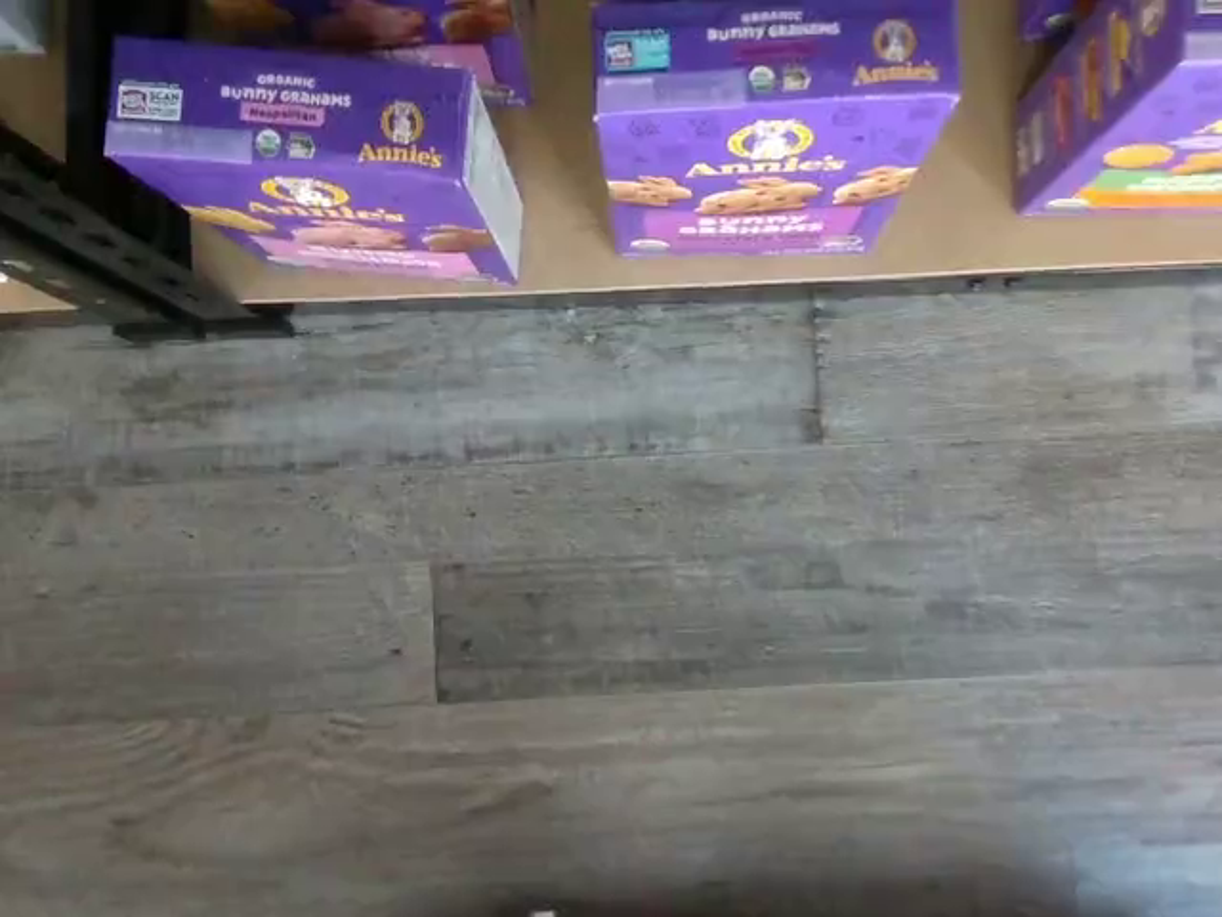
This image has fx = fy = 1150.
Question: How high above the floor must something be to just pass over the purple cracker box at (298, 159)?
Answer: 276 millimetres

